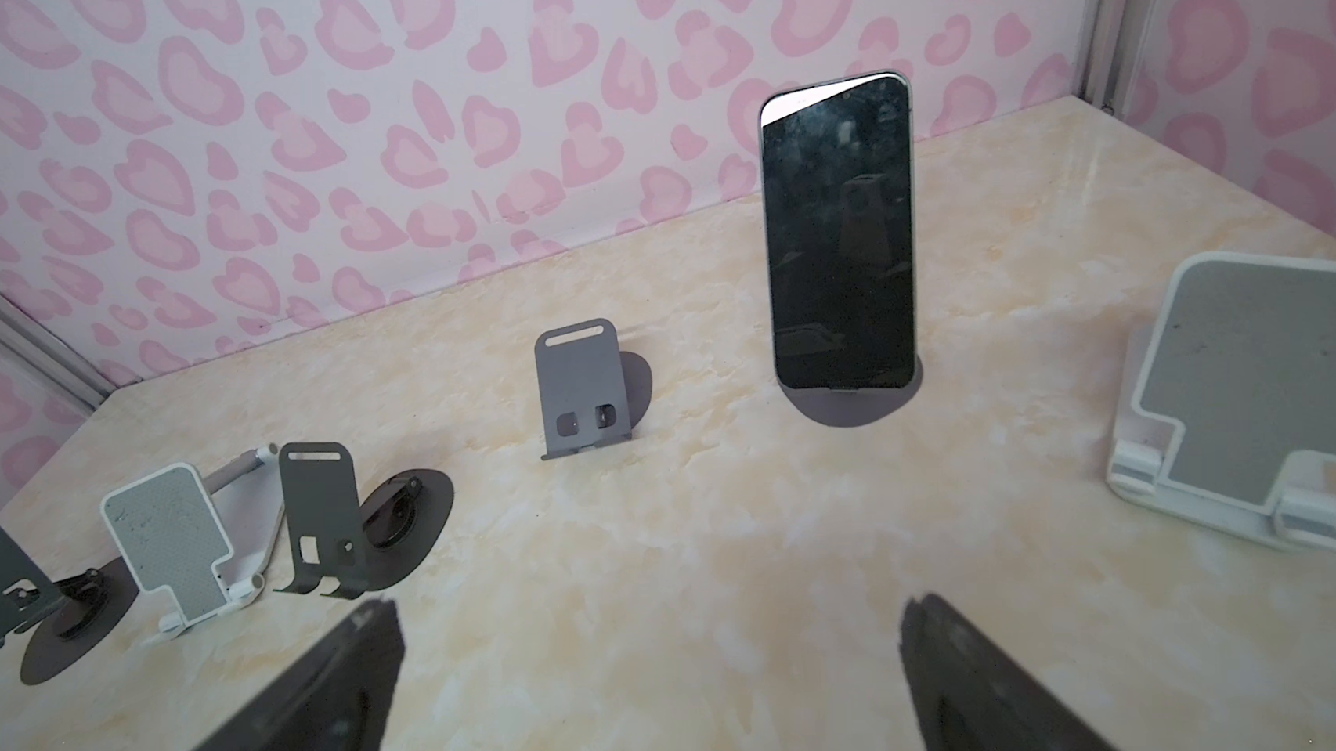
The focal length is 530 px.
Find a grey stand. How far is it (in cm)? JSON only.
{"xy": [579, 385], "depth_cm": 35.1}
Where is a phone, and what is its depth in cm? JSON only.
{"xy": [839, 238], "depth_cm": 26.5}
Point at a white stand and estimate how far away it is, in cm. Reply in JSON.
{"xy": [1250, 409], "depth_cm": 20.2}
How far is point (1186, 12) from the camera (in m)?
0.409
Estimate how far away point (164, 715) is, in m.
0.313
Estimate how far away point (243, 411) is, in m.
0.531
